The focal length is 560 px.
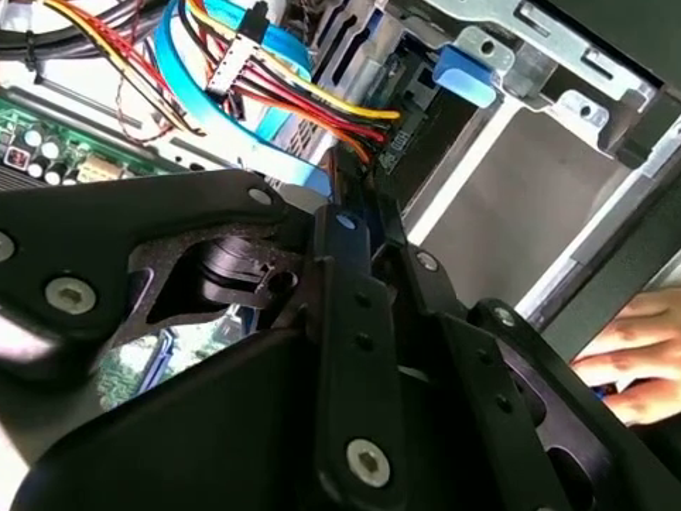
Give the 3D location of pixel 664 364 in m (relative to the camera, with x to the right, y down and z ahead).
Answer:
(0.221, 0.074, 0.391)

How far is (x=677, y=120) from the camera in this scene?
0.151 m

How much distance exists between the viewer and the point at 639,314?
40.3 centimetres

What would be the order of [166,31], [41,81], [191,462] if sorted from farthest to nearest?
[41,81] > [166,31] > [191,462]

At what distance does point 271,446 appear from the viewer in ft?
0.233

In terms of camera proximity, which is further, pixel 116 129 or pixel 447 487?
pixel 116 129

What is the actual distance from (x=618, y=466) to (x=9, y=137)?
11.56 inches

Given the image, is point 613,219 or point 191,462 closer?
point 191,462

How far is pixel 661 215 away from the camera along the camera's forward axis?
16.0 cm

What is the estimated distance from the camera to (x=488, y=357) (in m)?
0.097

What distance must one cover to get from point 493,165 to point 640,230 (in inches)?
4.19

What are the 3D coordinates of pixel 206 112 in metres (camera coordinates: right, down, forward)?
(-0.035, -0.037, 0.142)

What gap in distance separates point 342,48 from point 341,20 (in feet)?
0.092

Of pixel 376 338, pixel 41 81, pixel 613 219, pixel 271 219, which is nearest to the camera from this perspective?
pixel 376 338

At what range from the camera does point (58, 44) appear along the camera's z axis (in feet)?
0.724

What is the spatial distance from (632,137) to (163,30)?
0.128 metres

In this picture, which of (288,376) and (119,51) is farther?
(119,51)

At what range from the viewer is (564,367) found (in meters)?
0.117

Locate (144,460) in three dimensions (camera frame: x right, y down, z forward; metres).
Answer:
(-0.021, 0.022, 0.061)

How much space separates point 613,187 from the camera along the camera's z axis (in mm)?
163

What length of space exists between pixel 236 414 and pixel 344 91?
4.48 inches

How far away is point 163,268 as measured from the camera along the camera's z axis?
0.305 feet
